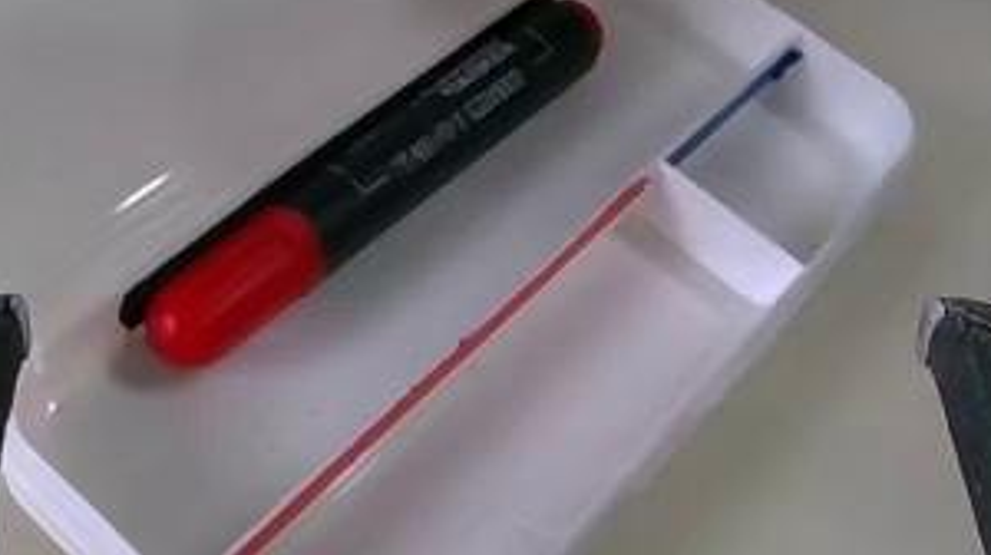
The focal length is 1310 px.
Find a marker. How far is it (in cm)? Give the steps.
Location: (407, 150)
Opposite edges: (340, 139), (401, 217)
Apparent size = √((401 - 340)² + (217 - 139)²) = 99 px
Actual size ≈ 1.9 cm
Depth = focal length · actual size / apparent size = 1310 · 1.9 / 99 = 25.1 cm
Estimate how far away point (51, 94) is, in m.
0.21
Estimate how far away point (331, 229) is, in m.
0.23
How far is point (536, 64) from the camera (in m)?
0.27
